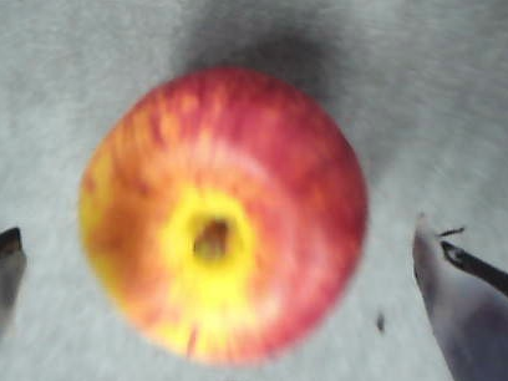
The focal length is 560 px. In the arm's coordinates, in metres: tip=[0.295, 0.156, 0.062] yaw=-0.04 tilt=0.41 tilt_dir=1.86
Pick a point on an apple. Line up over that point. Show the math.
Apple: at (222, 214)
Where the gripper would land: (224, 244)
Error right in the picture ≈ 0.001 m
Error up in the picture ≈ 0.008 m
Picture right, in the arm's axes = (cos(yaw), sin(yaw)) = (cos(-0.04), sin(-0.04)) = (0.999, -0.040)
Picture up, in the arm's axes = (-sin(yaw), cos(yaw)) = (0.040, 0.999)
Move = error right × picture right + error up × picture up = 0.001 × (0.999, -0.040) + 0.008 × (0.040, 0.999) = (0.001, 0.008) m
Target = tip + move = (0.295, 0.156) + (0.001, 0.008) = (0.296, 0.164) m
Length of the move = √(0.001² + 0.008²) = 0.008 m
Lined up already (within 0.02 m)? 0.008 < 0.02, so yes
